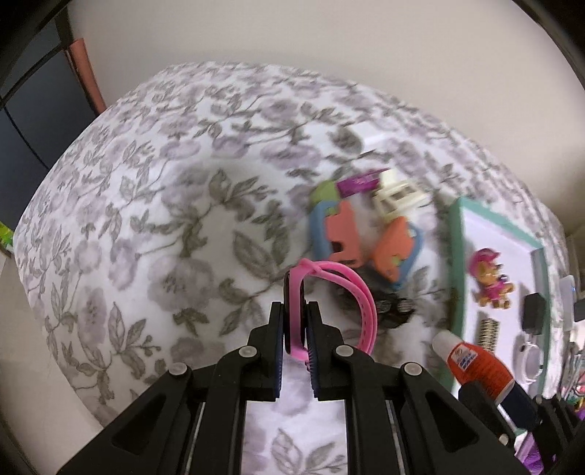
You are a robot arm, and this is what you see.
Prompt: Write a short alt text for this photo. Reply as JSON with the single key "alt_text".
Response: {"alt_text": "A black robot gripper at a pink loop above a floral cloth, with colourful blocks and a green-rimmed tray nearby."}

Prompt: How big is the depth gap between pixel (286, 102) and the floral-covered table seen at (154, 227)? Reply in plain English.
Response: 3.9 in.

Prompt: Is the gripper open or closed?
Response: The gripper is nearly closed, with its jaws around one side of the pink loop.

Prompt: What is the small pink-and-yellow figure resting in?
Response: A green-rimmed tray

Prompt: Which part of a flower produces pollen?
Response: The anther

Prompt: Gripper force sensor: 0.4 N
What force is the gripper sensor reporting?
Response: The gripper force sensor is reporting 0.4 N.

